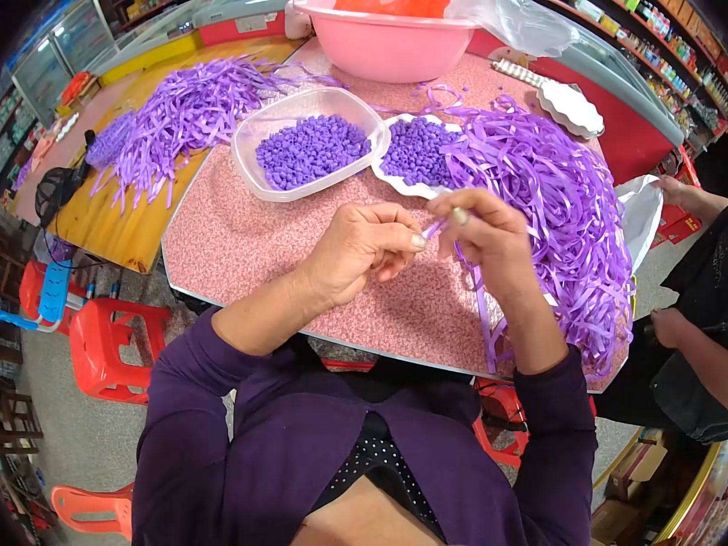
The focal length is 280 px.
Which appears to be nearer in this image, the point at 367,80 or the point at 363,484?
the point at 363,484

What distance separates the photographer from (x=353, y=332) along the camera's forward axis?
1.118 feet

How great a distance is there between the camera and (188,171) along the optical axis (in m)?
0.419

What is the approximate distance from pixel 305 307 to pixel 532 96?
0.723 meters

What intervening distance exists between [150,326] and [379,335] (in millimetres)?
1018

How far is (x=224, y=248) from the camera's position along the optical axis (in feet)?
1.226

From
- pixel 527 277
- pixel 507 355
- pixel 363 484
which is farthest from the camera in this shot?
pixel 507 355

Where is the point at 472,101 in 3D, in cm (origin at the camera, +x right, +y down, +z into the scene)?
(22.8, -37.1, 48.3)

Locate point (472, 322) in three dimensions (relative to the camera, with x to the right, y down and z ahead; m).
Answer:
(0.142, 0.064, 0.342)

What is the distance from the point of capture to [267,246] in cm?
37.5

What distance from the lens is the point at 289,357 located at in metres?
0.494

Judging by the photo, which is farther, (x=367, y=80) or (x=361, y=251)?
(x=367, y=80)

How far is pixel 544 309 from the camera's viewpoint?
0.250m

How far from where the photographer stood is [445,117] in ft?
1.512

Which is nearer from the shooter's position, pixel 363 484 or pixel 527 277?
pixel 363 484

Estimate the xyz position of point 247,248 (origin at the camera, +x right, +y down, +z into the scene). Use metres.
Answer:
(-0.165, -0.036, 0.373)

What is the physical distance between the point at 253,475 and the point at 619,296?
0.566 metres

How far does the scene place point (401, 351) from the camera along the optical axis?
0.333 metres

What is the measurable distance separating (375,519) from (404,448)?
3.01 inches

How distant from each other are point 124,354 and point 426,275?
1.392m

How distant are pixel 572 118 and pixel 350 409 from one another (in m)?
0.694

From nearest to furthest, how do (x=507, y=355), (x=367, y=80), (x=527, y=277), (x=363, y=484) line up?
(x=363, y=484) → (x=527, y=277) → (x=507, y=355) → (x=367, y=80)

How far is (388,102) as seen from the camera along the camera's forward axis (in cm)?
47.2
